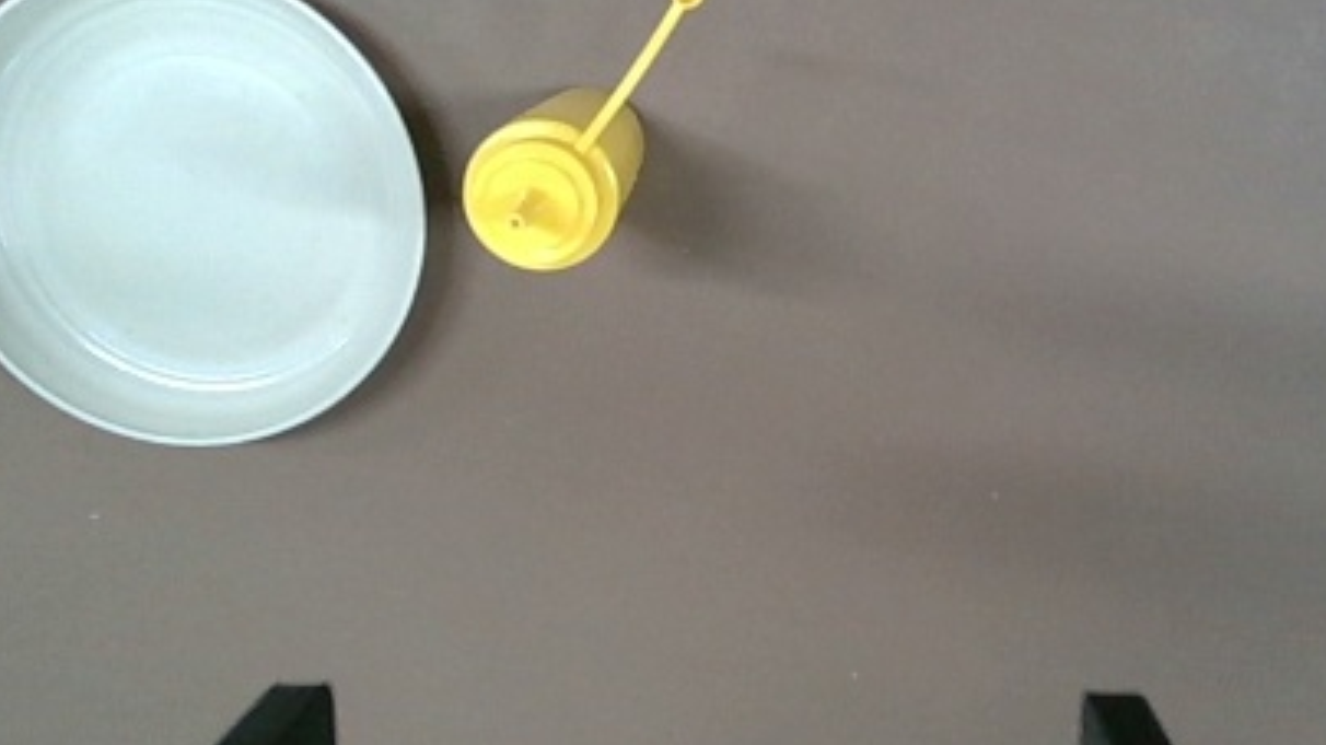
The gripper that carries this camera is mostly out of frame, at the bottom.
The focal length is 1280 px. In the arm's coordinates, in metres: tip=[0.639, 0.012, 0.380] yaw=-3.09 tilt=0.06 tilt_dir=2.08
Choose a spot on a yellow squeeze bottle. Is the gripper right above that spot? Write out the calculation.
Yellow squeeze bottle: pixel (549, 178)
Going straight down, the gripper lands at: (743, 247)
Offset right in the picture ~ -0.057 m
Offset up in the picture ~ 0.046 m
Picture right, in the arm's axes = (cos(yaw), sin(yaw)) = (cos(-3.09), sin(-3.09)) = (-0.999, -0.052)
Picture up, in the arm's axes = (-sin(yaw), cos(yaw)) = (0.052, -0.999)
Move = offset right * picture right + offset up * picture up = -0.057 * (-0.999, -0.052) + 0.046 * (0.052, -0.999) = (0.059, -0.043) m
New position = tip + move = (0.639, 0.012) + (0.059, -0.043) = (0.698, -0.031) m
Length of the move = sqrt(0.059**2 + (-0.043)**2) = 0.073 m
Lined up (within 0.02 m)? 0.073 >= 0.02, so no
